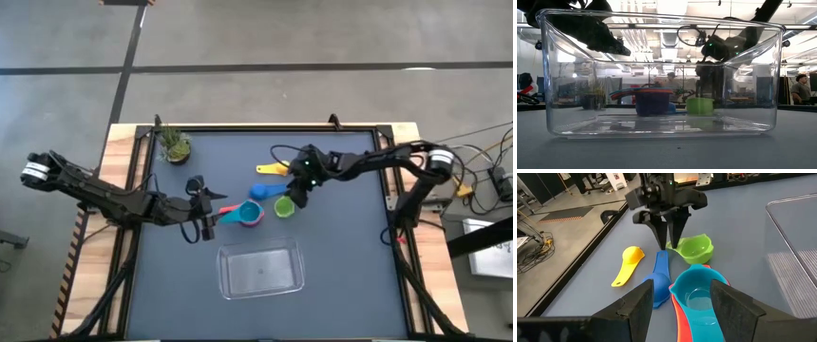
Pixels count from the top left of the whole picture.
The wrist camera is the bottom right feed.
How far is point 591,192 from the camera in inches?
166.76

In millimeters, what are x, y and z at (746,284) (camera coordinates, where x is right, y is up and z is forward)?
(132, -43, 256)

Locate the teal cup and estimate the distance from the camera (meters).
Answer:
[697, 297], 0.240 meters

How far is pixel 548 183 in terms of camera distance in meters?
4.460

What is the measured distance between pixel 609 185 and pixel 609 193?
38.6cm

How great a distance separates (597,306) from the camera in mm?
305

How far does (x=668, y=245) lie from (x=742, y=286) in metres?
0.192

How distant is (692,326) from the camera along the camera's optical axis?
6.61 inches

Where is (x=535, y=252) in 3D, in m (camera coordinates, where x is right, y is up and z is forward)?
(-2.248, 0.114, 2.532)

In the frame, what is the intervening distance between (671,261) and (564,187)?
6.023 meters

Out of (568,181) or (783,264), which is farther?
(568,181)

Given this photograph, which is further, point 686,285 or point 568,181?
point 568,181

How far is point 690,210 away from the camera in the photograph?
0.485 meters

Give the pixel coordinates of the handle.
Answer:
(670, 247)

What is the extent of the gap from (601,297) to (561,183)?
599.0cm

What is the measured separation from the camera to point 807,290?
8.77 inches

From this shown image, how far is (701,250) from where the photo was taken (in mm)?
311

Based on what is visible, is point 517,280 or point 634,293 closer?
point 634,293

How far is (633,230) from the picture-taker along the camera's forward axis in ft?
1.590
